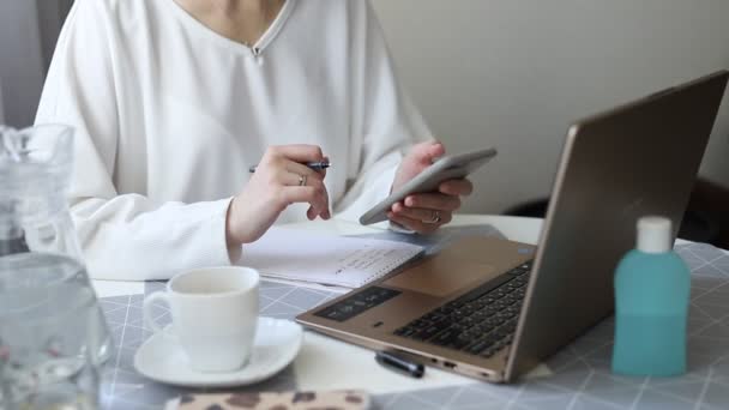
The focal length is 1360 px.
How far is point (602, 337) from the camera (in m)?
1.222
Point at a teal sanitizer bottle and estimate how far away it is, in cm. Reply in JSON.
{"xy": [651, 305], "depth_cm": 112.7}
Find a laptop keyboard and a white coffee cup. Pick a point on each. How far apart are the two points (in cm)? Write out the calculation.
Laptop keyboard: pixel (475, 317), depth: about 122.9 cm
White coffee cup: pixel (211, 315), depth: about 110.1 cm
Gap across the image: about 22.5 cm
Depth gap = 122.9 - 110.1 = 12.8 cm
Total distance = sqrt(gap across the image^2 + depth gap^2) = sqrt(22.5^2 + 12.8^2) = 25.9 cm
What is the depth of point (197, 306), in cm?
109.6
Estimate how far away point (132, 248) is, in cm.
139.6
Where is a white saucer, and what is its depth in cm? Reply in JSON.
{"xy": [257, 369], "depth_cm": 112.9}
